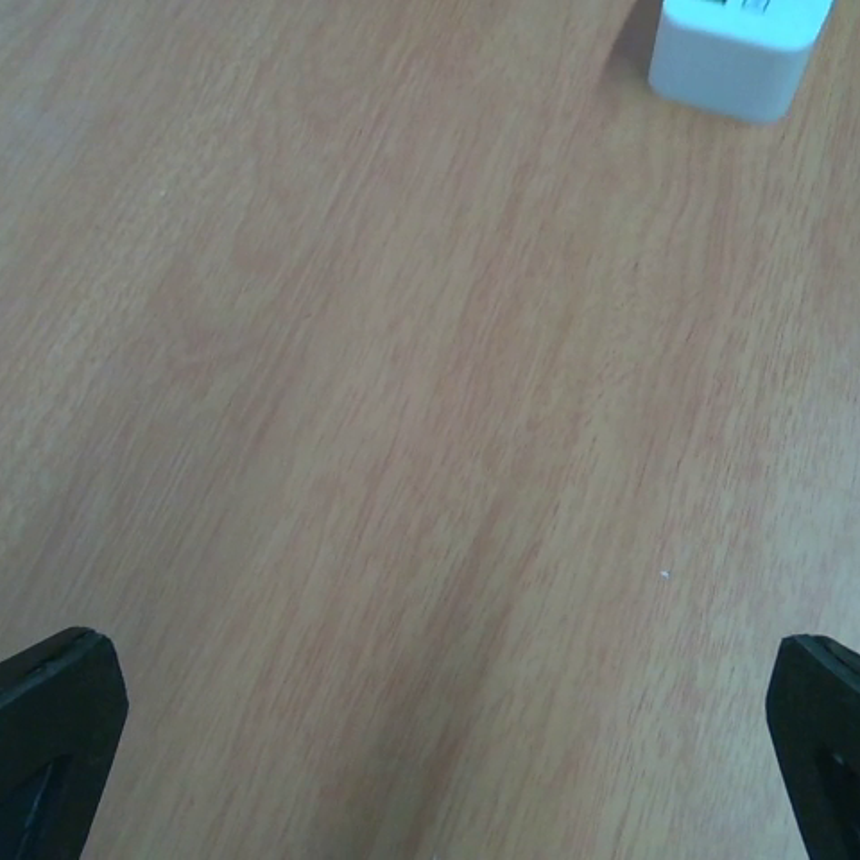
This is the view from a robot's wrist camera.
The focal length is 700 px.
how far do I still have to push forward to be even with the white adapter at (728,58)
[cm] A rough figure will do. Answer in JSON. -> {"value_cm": 18}
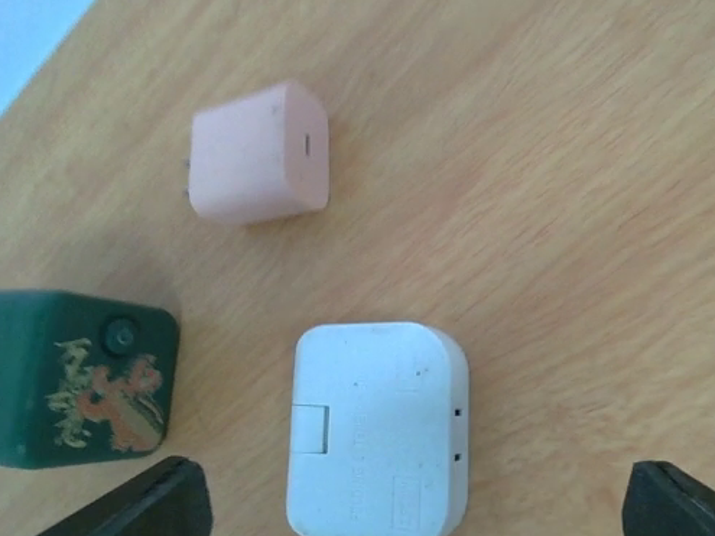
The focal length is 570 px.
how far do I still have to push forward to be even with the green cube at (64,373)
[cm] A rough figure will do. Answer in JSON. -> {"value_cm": 8}
